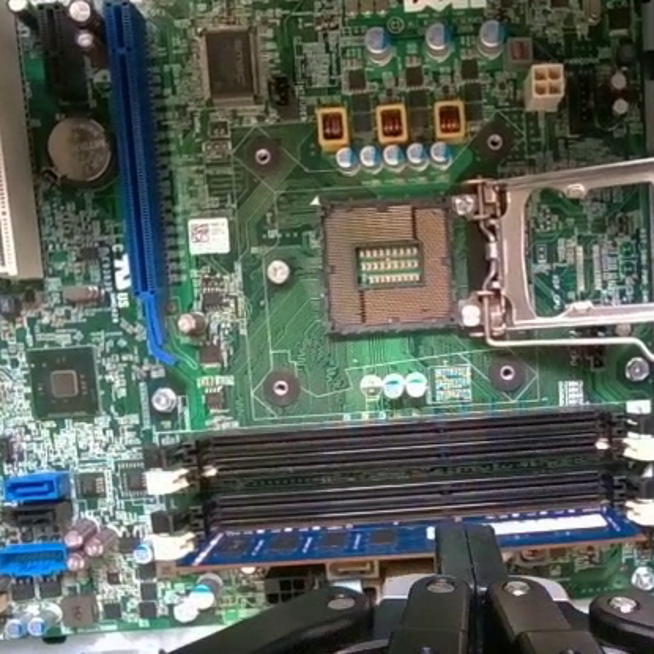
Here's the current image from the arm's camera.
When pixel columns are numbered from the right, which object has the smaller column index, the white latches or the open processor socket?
the white latches
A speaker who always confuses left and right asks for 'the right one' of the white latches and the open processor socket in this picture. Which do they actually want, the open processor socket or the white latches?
the open processor socket
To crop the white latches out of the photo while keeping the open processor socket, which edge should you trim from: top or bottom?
bottom
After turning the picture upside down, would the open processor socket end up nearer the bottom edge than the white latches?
yes
